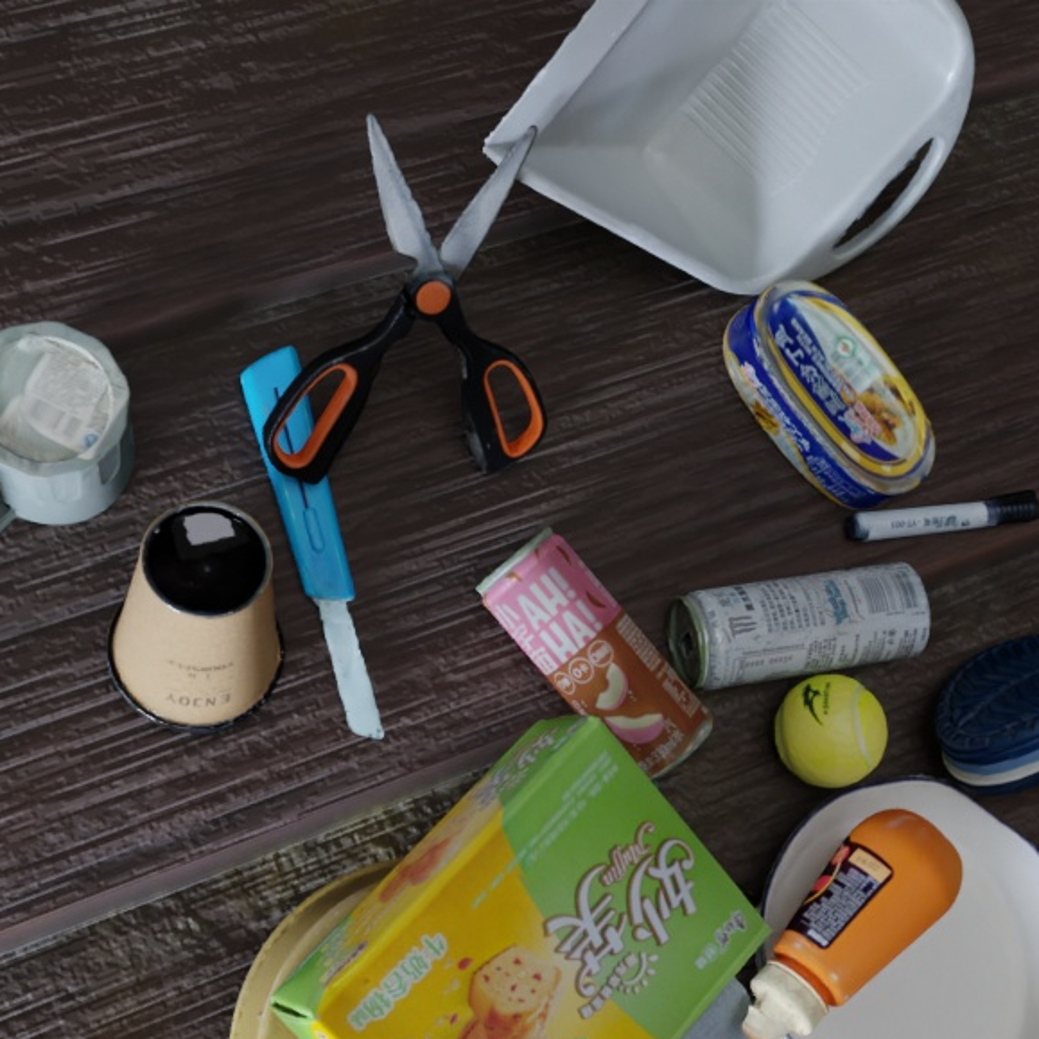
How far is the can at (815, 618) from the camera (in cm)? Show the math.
Edges: (667, 646), (929, 603)
Real span across the view: about 15.5 cm
Span in pixels = sqrt((929 - 667)^2 + (646 - 603)^2) = 266 px
Focal length: about 1650 px
Depth = focal length * real span / span in pixels = 1650 * 15.5 / 266 = 96.1 cm
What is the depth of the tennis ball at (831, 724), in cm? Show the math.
Edges: (831, 673), (831, 789)
Real span across the view: about 6.7 cm
Span in pixels = 789 - 673 = 116 px
Depth = focal length * real span / span in pixels = 1650 * 6.7 / 116 = 95.3 cm
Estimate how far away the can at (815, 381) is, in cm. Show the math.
Edges: (756, 298), (906, 494)
Real span across the view: about 14.8 cm
Span in pixels = sqrt((906 - 756)^2 + (494 - 298)^2) = 247 px
Depth = focal length * real span / span in pixels = 1650 * 14.8 / 247 = 98.9 cm
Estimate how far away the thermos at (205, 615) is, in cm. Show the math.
Edges: (196, 501), (196, 731)
Real span across the view: about 11.7 cm
Span in pixels = 731 - 501 = 230 px
Depth = focal length * real span / span in pixels = 1650 * 11.7 / 230 = 83.9 cm
